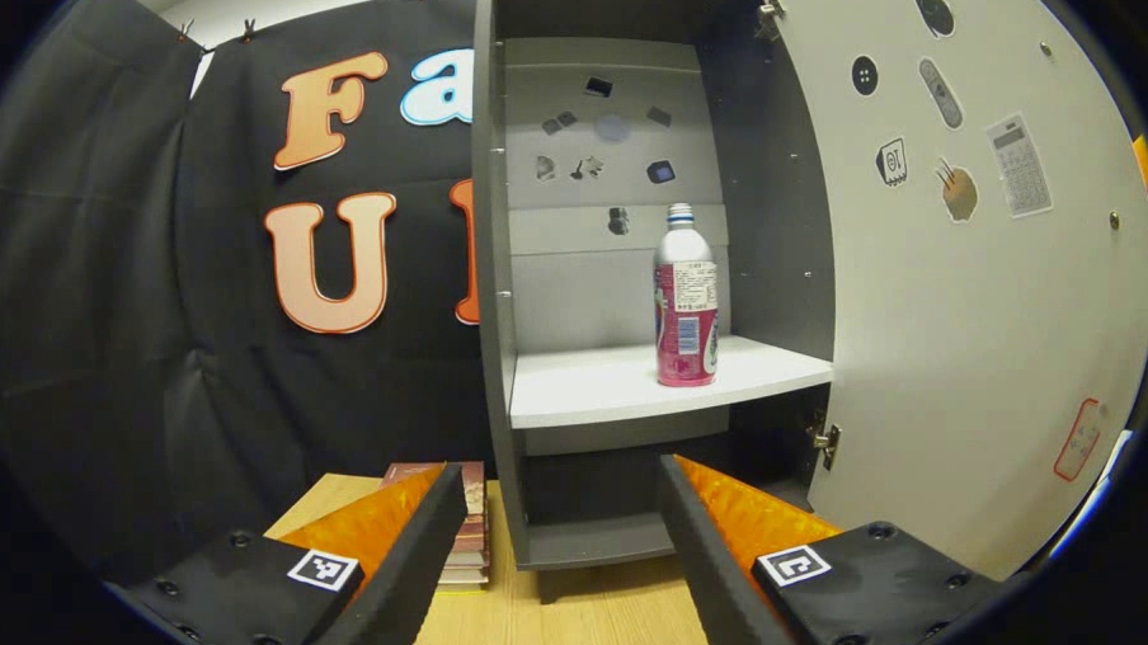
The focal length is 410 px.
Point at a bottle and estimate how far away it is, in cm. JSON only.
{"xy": [687, 269], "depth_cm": 37.2}
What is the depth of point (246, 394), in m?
0.72
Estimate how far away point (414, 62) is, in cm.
79.3
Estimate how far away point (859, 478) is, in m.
0.28
